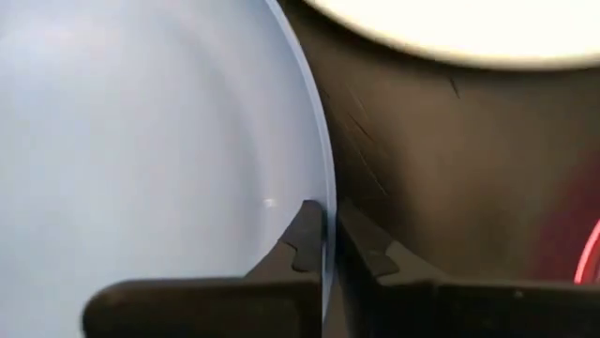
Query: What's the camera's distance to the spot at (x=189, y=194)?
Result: 5.0 in
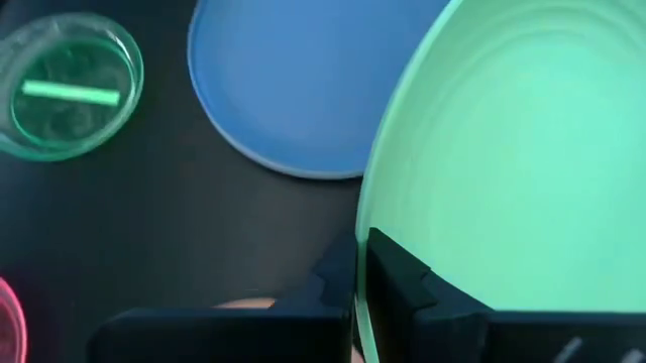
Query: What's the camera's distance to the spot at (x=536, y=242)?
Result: 5.8 in
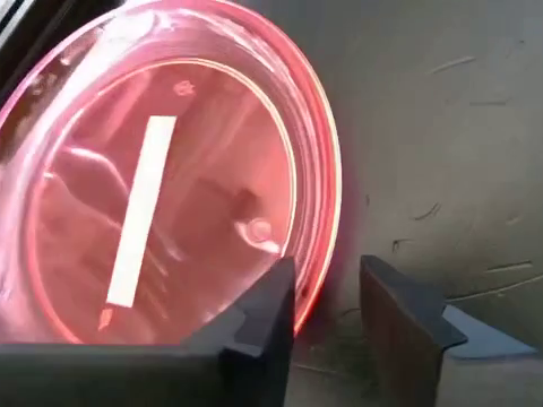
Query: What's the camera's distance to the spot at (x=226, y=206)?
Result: 5.3 in
